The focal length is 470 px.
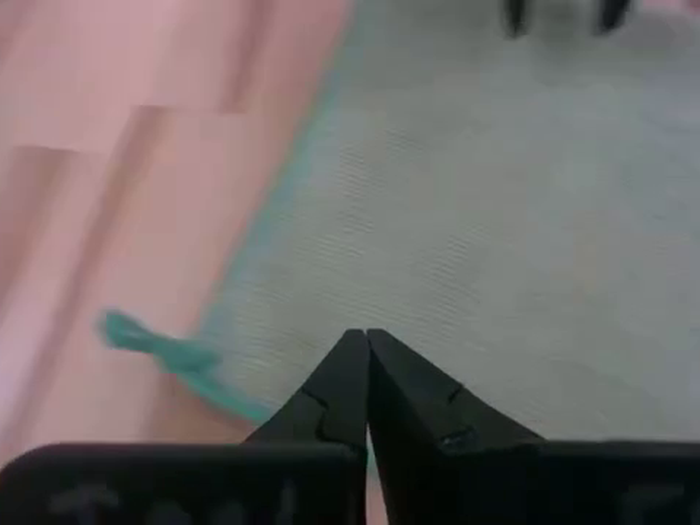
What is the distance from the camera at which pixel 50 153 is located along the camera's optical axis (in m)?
0.180

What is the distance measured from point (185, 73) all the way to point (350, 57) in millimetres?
71

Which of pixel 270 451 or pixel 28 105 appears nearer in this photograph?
pixel 270 451

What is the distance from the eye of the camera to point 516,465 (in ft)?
0.146

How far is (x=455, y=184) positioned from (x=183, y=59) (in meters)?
0.130

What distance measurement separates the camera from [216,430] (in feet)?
0.449

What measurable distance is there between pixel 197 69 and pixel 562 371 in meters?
0.181

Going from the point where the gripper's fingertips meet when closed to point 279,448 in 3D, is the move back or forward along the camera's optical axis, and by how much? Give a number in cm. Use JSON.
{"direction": "back", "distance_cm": 7.5}

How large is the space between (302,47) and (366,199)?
0.082 metres

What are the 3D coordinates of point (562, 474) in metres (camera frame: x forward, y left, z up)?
(0.038, -0.017, -0.017)

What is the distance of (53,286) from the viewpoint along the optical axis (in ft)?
0.512

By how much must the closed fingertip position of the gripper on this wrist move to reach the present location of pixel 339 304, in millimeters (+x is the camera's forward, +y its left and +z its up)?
(44, 7, 6)

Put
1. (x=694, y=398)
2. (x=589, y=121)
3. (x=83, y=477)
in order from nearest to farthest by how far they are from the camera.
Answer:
(x=83, y=477), (x=694, y=398), (x=589, y=121)

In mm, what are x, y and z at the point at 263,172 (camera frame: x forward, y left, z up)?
(176, 33, 34)

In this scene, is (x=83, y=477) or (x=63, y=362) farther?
(x=63, y=362)

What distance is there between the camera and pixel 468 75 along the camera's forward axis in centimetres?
19.7

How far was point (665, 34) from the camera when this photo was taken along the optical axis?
0.678ft

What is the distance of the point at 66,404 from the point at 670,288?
19.4 centimetres

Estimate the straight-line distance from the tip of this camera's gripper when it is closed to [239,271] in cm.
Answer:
6.6

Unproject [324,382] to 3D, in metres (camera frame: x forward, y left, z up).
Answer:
(0.075, 0.004, -0.019)

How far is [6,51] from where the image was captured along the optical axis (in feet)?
0.669

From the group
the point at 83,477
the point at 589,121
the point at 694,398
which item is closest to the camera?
the point at 83,477

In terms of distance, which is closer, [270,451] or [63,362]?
[270,451]

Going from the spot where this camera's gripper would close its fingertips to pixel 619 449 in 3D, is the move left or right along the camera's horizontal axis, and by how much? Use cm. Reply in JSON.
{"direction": "right", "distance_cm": 1.8}

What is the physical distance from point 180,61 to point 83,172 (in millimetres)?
65

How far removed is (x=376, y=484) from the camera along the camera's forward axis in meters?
0.131

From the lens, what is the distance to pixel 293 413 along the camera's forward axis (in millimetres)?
65
